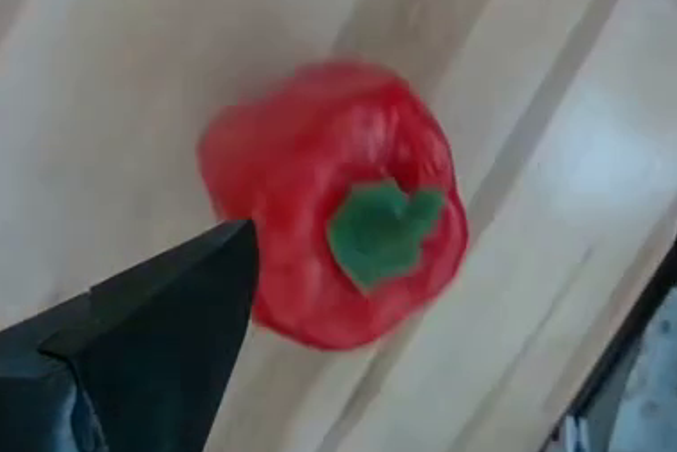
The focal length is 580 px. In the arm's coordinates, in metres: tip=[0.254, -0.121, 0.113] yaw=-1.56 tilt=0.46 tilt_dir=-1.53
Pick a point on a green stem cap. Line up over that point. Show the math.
Green stem cap: at (377, 240)
Spot straight below the gripper: (370, 165)
Gap right in the picture ≈ -0.001 m
Gap up in the picture ≈ -0.019 m
Picture right, in the arm's axes = (cos(yaw), sin(yaw)) = (cos(-1.56), sin(-1.56)) = (0.011, -1.000)
Picture up, in the arm's axes = (-sin(yaw), cos(yaw)) = (1.000, 0.011)
Move = gap right * picture right + gap up * picture up = -0.001 * (0.011, -1.000) + (-0.019) * (1.000, 0.011) = (-0.019, 0.001) m
Target = tip + move = (0.254, -0.121) + (-0.019, 0.001) = (0.235, -0.120) m
Length of the move = sqrt((-0.019)^2 + 0.001^2) = 0.019 m
Already lined up (within 0.02 m)? 0.019 < 0.02, so yes
